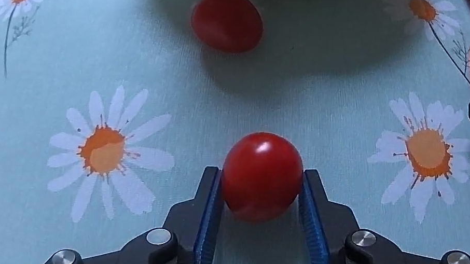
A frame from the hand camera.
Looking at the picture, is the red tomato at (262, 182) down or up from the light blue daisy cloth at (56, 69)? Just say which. Down
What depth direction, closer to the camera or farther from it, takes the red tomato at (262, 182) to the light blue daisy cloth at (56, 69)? Farther
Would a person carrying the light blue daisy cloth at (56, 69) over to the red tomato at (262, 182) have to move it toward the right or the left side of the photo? Right
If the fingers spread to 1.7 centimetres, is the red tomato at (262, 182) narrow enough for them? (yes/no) No
